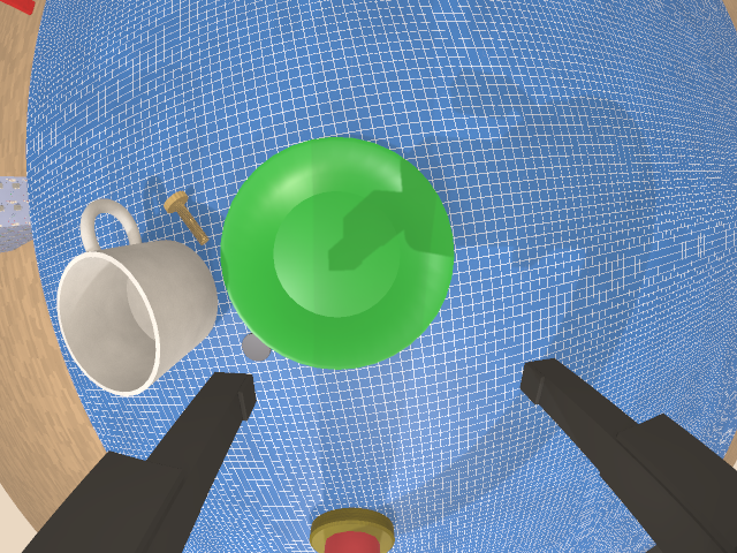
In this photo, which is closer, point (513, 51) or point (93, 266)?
point (93, 266)

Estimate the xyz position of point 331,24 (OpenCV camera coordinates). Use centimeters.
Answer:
(-2.4, -18.9, 18.9)

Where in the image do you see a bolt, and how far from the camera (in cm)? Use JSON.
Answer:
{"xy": [179, 206], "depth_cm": 19.6}

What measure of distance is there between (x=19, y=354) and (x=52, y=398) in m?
0.357

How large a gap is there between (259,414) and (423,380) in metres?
0.137

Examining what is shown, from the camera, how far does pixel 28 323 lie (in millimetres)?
994

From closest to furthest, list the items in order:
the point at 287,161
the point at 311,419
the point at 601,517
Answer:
1. the point at 287,161
2. the point at 311,419
3. the point at 601,517

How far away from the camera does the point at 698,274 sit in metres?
0.241

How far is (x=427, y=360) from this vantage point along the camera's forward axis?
0.238 metres

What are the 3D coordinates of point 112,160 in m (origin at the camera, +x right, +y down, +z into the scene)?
(-0.214, -0.099, 0.197)

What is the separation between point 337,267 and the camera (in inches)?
8.59

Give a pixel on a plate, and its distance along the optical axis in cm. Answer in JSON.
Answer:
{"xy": [336, 252], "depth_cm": 21.6}

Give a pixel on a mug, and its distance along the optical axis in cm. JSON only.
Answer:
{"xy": [119, 312], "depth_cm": 20.1}

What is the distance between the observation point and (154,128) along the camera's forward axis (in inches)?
7.71

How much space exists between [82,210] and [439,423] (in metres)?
0.369

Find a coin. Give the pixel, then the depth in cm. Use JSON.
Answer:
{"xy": [255, 348], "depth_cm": 22.8}

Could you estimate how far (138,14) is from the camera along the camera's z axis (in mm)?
171

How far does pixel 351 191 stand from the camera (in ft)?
0.686

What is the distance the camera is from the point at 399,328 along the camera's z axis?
0.217 meters

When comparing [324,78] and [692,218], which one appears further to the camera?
[692,218]

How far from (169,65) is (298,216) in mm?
175
